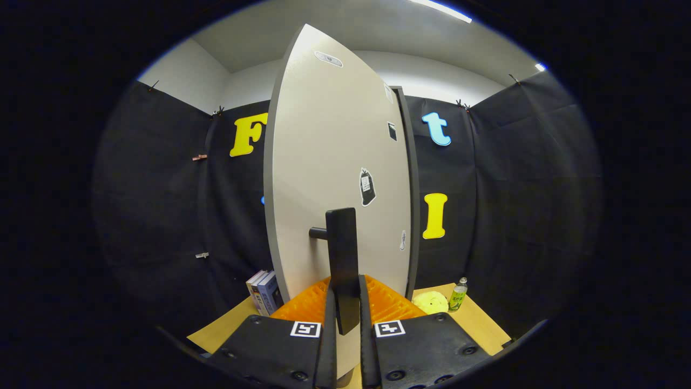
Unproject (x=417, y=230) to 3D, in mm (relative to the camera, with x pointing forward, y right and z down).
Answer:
(347, 140, 70)

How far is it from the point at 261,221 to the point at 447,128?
1178 millimetres

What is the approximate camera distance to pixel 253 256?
782 millimetres

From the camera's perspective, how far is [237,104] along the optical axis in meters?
0.872

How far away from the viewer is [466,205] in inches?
32.75

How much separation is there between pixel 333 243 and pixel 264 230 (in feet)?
2.700

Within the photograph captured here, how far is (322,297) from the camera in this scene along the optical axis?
10.3cm

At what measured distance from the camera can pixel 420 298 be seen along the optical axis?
0.549 metres

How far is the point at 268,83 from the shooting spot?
2.917ft

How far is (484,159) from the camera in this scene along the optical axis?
2.477 feet

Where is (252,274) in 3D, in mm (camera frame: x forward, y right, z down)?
(771, -523, 446)

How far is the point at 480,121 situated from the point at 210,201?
1.636m

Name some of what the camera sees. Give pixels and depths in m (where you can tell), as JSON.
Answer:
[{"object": "door handle", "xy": [343, 259], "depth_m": 0.120}, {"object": "small bottle", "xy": [458, 295], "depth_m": 0.463}, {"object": "worktop", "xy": [227, 327]}]

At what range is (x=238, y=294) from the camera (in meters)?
0.733

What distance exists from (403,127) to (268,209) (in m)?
0.344
